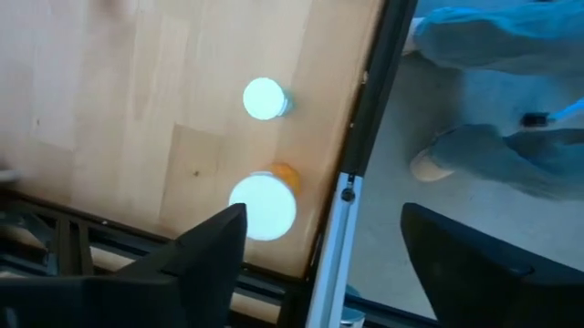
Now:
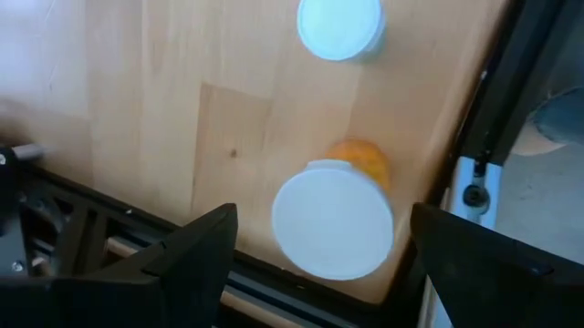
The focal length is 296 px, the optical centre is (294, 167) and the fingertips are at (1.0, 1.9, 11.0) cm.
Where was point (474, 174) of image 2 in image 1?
[347, 182]
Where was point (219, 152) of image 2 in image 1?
[185, 173]
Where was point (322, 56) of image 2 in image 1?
[256, 117]
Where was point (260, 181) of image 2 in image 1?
[215, 193]
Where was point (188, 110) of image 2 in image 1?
[162, 142]
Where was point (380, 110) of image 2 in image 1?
[293, 145]
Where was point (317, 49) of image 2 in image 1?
[253, 113]
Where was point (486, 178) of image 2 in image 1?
[354, 184]
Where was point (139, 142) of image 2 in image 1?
[118, 167]
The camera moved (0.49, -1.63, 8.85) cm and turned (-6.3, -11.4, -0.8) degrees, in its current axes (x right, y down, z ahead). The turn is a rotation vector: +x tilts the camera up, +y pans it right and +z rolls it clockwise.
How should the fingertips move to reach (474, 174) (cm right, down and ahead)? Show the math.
In image 1: (347, 182)
Lens distortion: small
Corrected for the turn = (347, 182) rotated by (6.3, 11.4, 0.8) degrees = (411, 150)
Parallax in x = 411 - 474 = -63 px
Pixels from centre = 411 - 294 = 117 px
Depth = (focal length · move right - pixels from centre · move ahead) / parallax = (296 · 0.49 - 117 · 8.85) / (-63) = (145.04 - 1035.45) / (-63) = -890.41 / (-63) = 14.1 cm
Right of the camera = (x - centre x) · depth / focal length = (474 - 294) · 14.1 / 296 = 8.6 cm
Down from the camera = (y - centre y) · depth / focal length = (174 - 167) · 14.1 / 296 = 0.3 cm
From the fingertips = (right, down, depth) - fingertips = (8.6, 0.3, 14.1) - (1.0, 1.9, 11.0) = (7.6, -1.6, 3.1) cm
Would closing now pinch that exact spot? no
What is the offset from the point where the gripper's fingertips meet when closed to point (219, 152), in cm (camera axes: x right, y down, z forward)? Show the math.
In image 1: (185, 173)
Lens distortion: small
Corrected for the turn = (185, 173) rotated by (6.3, 11.4, 0.8) degrees = (248, 140)
Parallax in x = 248 - 219 = 29 px
Pixels from centre = 248 - 294 = -46 px
Depth = (focal length · move right - pixels from centre · move ahead) / parallax = (296 · 0.49 - (-46) · 8.85) / 29 = (145.04 - (-407.1)) / 29 = 552.14 / 29 = 19.0 cm
Right of the camera = (x - centre x) · depth / focal length = (219 - 294) · 19.0 / 296 = -4.8 cm
Down from the camera = (y - centre y) · depth / focal length = (152 - 167) · 19.0 / 296 = -1.0 cm
From the fingertips = (right, down, depth) - fingertips = (-4.8, -1.0, 19.0) - (1.0, 1.9, 11.0) = (-5.8, -2.9, 8.0) cm
Would closing now pinch that exact spot? no
